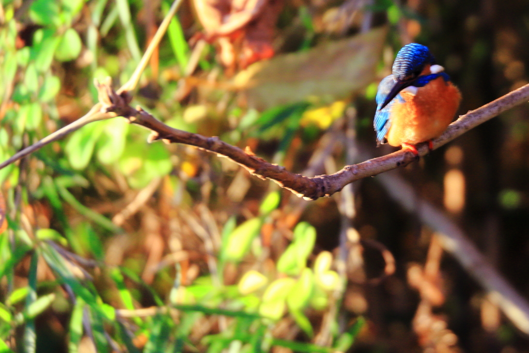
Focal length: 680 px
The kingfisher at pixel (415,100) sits 66cm from the camera.
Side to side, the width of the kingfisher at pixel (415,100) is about 8cm.
